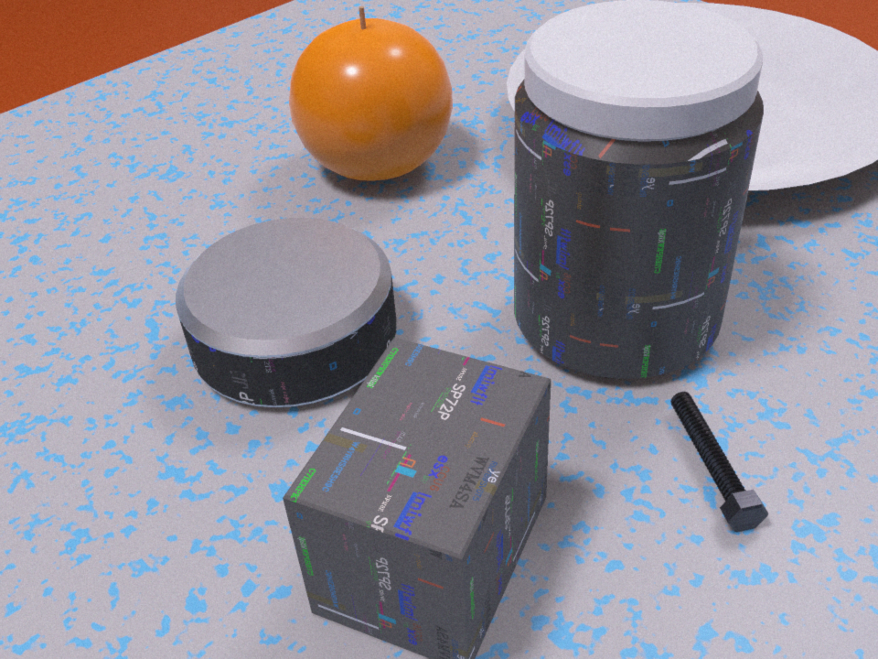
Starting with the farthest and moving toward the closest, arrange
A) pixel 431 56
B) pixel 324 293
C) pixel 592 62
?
1. pixel 431 56
2. pixel 324 293
3. pixel 592 62

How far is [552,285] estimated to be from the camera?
344mm

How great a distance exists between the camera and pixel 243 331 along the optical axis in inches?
13.57

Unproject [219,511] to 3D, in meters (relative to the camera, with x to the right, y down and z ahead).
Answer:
(-0.076, 0.063, 0.328)

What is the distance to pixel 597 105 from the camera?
29.1cm

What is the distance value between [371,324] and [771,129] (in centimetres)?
26.2

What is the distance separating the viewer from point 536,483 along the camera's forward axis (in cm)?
30.3

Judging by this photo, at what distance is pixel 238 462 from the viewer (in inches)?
13.54

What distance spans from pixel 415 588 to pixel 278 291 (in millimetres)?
145

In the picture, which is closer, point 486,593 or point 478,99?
point 486,593

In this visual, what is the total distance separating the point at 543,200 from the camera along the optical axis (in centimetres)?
32.5

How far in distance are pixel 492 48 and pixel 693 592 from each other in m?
0.394

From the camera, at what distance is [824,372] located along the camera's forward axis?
1.193 ft

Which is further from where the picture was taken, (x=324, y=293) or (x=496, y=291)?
(x=496, y=291)

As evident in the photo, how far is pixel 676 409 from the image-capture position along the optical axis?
34.5 centimetres

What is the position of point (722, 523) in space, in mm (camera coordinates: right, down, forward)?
(94, 65, 313)

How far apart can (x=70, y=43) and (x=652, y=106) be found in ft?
7.252
